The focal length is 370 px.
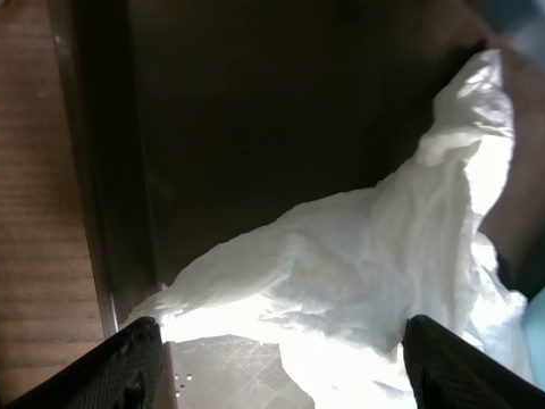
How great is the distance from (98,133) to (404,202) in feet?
0.295

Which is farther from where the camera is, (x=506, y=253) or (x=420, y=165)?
(x=506, y=253)

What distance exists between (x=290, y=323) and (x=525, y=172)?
101 mm

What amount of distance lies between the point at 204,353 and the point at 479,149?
0.111 m

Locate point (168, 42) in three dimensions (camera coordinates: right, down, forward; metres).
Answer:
(-0.029, -0.045, 0.102)

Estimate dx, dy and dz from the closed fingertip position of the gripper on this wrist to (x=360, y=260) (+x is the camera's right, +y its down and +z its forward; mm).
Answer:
(23, -19, 4)

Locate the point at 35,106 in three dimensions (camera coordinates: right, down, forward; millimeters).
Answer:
(-66, -27, 104)

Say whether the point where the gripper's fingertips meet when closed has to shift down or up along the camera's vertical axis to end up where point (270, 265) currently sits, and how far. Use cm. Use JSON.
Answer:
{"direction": "up", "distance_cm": 1.8}

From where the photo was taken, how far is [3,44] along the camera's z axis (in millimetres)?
98

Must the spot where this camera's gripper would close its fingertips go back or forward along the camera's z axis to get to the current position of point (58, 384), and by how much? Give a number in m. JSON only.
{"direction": "back", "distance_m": 0.032}

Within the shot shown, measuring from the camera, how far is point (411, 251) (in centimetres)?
9.8

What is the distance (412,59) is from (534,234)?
83 millimetres

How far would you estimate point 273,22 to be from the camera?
104mm

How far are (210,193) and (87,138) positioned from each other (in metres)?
0.039

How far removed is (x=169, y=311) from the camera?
95mm

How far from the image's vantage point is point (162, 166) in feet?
0.367

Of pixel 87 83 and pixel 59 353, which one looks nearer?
pixel 87 83

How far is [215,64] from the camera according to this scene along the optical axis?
0.346 ft

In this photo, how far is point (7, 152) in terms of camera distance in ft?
0.349

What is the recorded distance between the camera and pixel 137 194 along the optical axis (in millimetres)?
113

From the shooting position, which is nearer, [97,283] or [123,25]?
[123,25]

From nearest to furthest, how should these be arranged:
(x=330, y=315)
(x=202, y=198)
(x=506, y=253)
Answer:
(x=330, y=315) < (x=202, y=198) < (x=506, y=253)

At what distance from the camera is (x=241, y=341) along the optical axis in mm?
134

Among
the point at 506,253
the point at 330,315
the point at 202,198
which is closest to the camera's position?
the point at 330,315

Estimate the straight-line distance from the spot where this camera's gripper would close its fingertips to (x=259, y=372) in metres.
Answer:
0.053

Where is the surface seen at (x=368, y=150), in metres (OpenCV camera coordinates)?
(0.031, -0.017, 0.119)
